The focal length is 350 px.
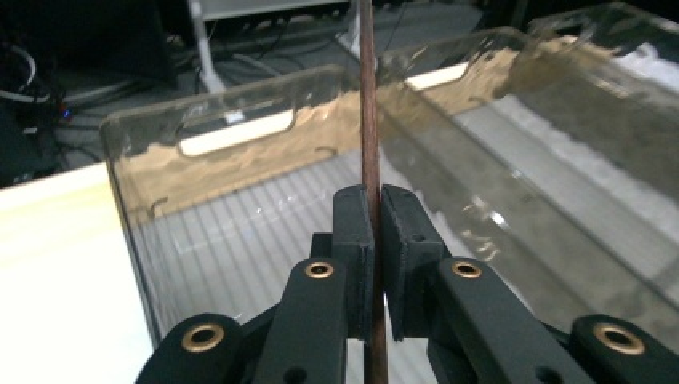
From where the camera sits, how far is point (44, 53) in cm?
119.8

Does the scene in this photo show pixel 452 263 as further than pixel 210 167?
No

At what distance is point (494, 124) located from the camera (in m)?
0.345

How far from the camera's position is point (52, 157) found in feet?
3.385

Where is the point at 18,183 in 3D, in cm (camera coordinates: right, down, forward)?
(-91.4, -2.5, 98.2)

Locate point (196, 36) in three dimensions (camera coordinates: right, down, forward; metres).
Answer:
(-0.553, -0.602, 1.332)

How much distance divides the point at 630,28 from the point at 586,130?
0.197m

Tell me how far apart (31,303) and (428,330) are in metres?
0.229

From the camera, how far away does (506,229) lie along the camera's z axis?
0.166 metres

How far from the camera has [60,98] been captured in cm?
122.8

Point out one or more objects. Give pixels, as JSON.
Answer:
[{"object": "thin brown wooden chopstick", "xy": [369, 103]}]

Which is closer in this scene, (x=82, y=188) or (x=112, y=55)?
(x=82, y=188)

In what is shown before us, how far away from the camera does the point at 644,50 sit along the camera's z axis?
0.385 meters

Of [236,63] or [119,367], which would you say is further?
[236,63]

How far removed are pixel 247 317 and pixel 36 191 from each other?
0.184 metres

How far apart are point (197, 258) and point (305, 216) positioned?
0.249ft

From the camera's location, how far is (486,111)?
0.357 m

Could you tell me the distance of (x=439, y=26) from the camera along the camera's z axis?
1911mm
